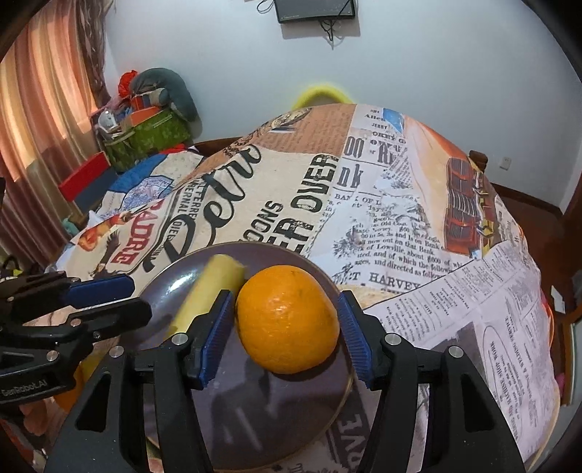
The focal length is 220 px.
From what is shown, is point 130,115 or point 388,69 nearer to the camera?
point 388,69

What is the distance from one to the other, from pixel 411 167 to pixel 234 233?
29.4cm

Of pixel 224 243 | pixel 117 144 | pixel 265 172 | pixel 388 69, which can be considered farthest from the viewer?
pixel 117 144

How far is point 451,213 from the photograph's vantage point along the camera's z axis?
231 mm

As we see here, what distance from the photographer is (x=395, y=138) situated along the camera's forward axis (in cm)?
35.6

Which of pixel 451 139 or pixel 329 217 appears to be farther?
pixel 451 139

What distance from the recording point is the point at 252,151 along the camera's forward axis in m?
0.365

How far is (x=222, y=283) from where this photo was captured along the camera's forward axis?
167 mm

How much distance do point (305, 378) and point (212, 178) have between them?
298 mm

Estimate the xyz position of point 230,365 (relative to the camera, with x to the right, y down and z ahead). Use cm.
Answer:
(-4.0, 9.1, 14.3)

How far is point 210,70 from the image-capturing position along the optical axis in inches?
42.62

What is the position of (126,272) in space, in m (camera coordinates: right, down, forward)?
(-0.183, 0.036, 0.212)

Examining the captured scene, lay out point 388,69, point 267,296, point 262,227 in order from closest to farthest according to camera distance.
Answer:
1. point 267,296
2. point 262,227
3. point 388,69

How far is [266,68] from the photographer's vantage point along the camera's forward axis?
1024 mm

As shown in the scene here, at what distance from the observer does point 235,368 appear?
0.463ft

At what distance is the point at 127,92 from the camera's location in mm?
1152

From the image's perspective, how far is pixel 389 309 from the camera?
0.157 m

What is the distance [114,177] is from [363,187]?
3.586 ft

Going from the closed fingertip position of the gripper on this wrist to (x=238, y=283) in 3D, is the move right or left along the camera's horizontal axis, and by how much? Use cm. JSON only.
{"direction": "left", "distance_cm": 3.8}

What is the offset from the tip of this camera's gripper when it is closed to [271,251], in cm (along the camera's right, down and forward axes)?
(-1.3, -2.7, 7.2)

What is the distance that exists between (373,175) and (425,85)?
1.085 meters

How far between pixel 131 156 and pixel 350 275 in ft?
5.396

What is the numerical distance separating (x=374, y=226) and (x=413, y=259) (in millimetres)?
64

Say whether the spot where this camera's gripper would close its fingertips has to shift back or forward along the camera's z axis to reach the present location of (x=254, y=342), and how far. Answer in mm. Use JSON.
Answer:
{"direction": "back", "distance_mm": 22}

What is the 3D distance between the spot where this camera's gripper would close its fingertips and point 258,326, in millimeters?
27

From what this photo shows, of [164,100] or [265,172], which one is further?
[164,100]

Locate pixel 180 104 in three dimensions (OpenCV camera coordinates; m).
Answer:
(-0.704, -0.926, 1.197)
